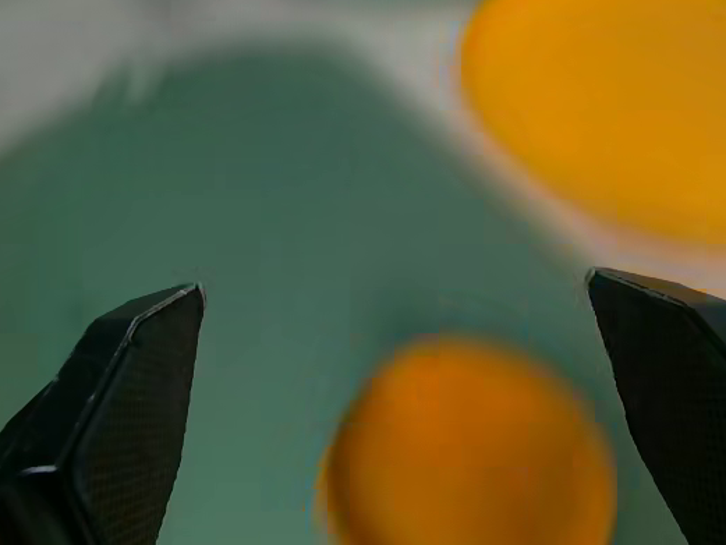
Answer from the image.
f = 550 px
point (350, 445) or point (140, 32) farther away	Point (140, 32).
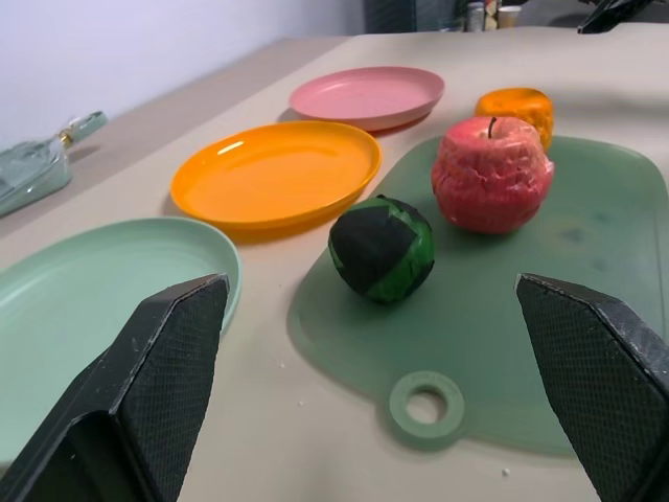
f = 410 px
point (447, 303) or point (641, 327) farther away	Point (447, 303).
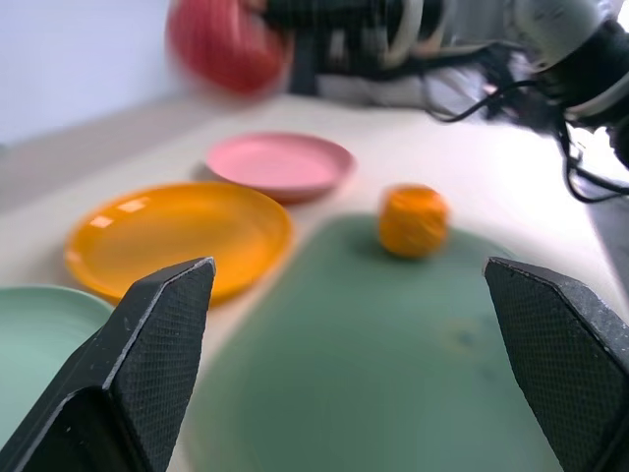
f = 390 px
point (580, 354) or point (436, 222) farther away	Point (436, 222).
